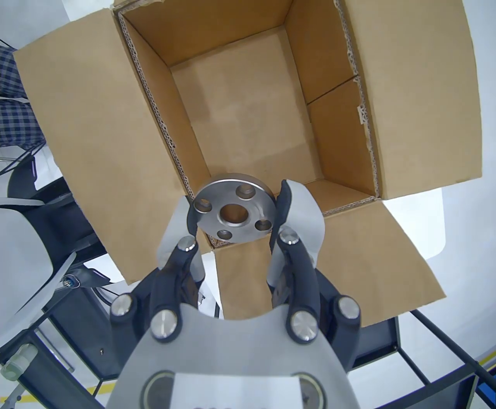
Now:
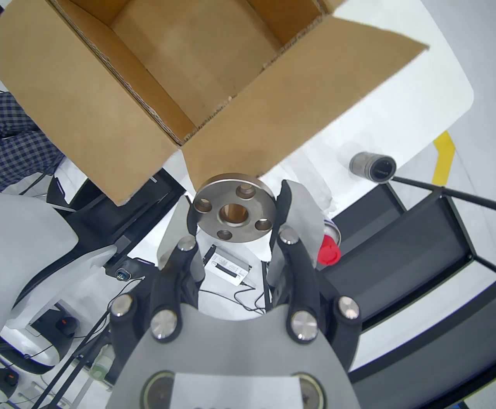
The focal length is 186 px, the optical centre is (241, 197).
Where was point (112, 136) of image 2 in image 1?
[150, 222]
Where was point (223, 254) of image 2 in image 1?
hidden
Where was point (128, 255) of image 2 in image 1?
[84, 263]
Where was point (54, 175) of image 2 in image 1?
[32, 152]
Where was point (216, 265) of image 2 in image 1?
hidden
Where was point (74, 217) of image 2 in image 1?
[41, 213]
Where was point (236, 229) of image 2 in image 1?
moved
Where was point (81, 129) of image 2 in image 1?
[118, 205]
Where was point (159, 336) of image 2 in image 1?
on the gripper
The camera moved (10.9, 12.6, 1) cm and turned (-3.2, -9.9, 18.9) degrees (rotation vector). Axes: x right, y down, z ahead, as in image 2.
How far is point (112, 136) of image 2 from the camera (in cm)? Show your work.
Match in image 1: (150, 222)
Lens distortion: small
With the camera's turn undone = (150, 222) rotated by (3.2, 9.9, -18.9) degrees = (197, 232)
Shift in y = 232 - 136 = 96 px
Pixels from centre = 232 - 197 = 35 px
Depth = (focal length * move down - pixels from centre * move ahead) / shift = (186 * 12.6 - 35 * 1) / 96 = (2343.6 - 35) / 96 = 2308.6 / 96 = 24.0 cm
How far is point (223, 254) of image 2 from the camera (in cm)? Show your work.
Match in image 1: hidden, so can't triangulate
Depth ≈ 113.1 cm
